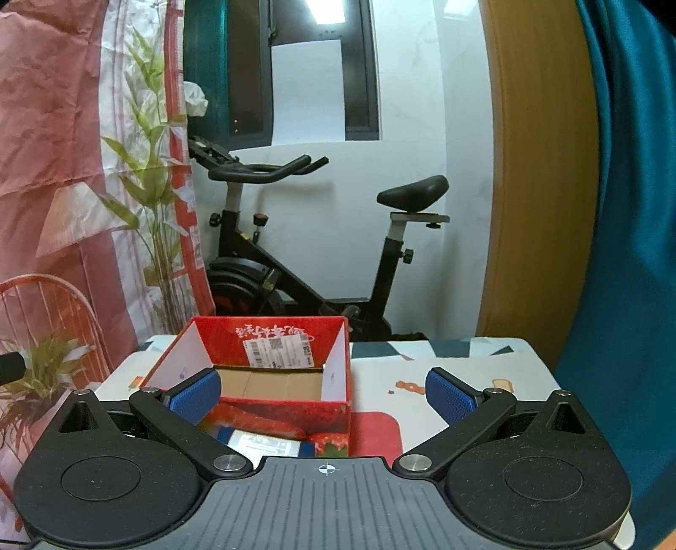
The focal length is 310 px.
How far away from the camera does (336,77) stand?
3.833 ft

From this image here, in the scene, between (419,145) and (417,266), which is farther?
(417,266)

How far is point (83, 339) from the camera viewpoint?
512 millimetres

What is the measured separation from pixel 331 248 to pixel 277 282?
32.3 centimetres

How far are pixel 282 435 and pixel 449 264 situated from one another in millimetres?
1003

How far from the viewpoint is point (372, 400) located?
20.97 inches

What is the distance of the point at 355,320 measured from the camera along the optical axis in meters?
0.916

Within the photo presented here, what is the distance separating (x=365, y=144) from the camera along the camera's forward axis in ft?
3.795

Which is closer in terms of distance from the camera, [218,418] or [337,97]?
[218,418]

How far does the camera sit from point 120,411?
7.3 centimetres

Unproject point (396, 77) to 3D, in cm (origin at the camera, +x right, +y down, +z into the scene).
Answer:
(29.4, -87.1, 101.7)

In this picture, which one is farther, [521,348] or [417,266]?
[417,266]

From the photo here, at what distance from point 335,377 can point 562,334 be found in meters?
0.727

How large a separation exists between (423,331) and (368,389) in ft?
3.193

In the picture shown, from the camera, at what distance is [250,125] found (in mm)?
1341

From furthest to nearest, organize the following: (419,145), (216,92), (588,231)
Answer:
1. (216,92)
2. (419,145)
3. (588,231)

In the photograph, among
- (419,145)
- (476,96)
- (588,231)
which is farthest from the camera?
(419,145)

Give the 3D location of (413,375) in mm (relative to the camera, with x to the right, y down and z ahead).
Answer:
(179, 158, 590)

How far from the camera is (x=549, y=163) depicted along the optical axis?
55.6 cm

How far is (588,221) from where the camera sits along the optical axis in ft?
1.926

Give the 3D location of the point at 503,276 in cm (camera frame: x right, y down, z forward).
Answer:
(44.7, -4.8, 68.9)

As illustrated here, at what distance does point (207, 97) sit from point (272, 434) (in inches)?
61.23

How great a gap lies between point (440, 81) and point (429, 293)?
0.930 meters
